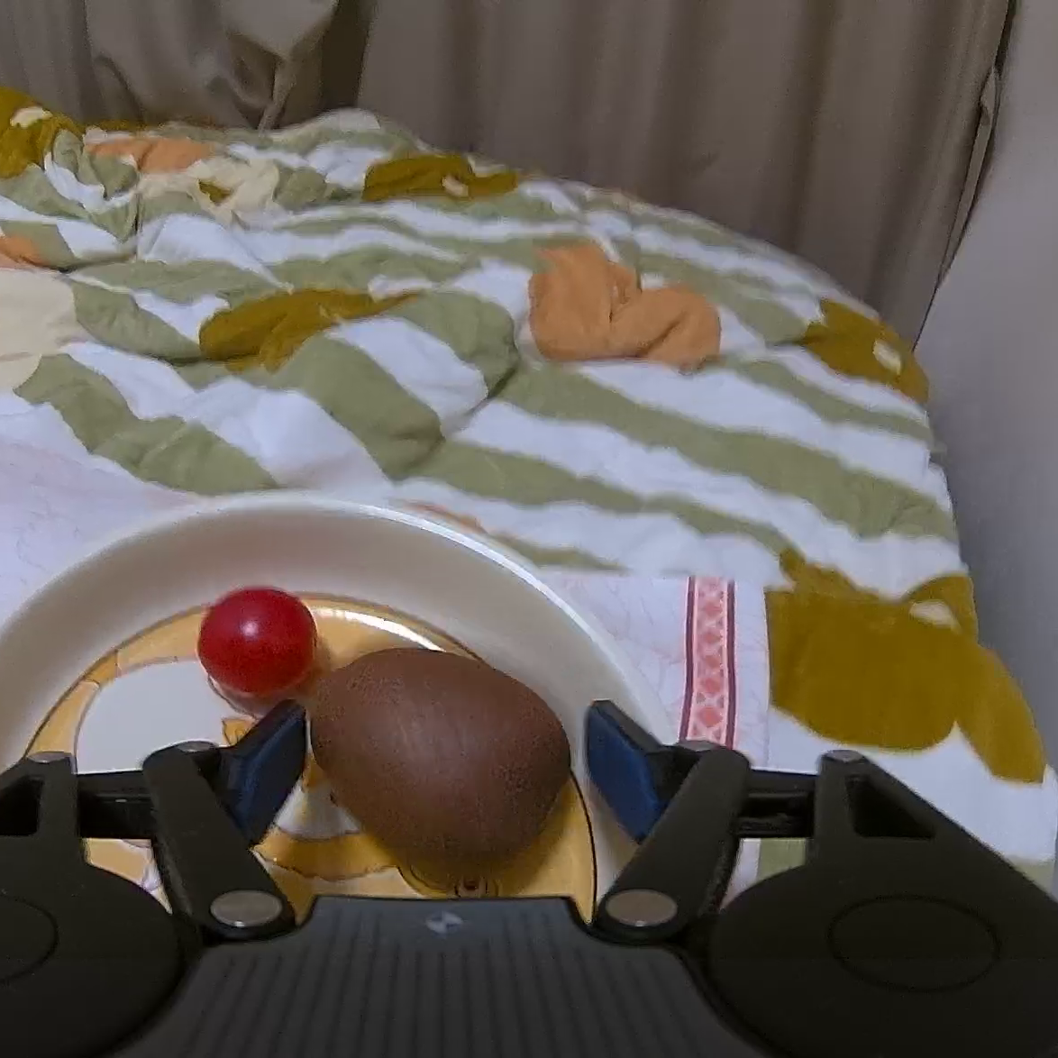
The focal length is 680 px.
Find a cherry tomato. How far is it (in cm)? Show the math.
Pixel: (259, 636)
Edges: (256, 588), (256, 696)
Apparent span = 696 - 588 = 108 px
Physical span ≈ 2.9 cm
Distance from the camera = focal length · physical span / apparent span = 680 · 2.9 / 108 = 18.3 cm
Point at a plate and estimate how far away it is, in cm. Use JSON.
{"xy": [94, 673], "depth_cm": 18.2}
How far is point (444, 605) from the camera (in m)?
0.195
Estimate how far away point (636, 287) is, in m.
0.708
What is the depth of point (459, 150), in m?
1.106
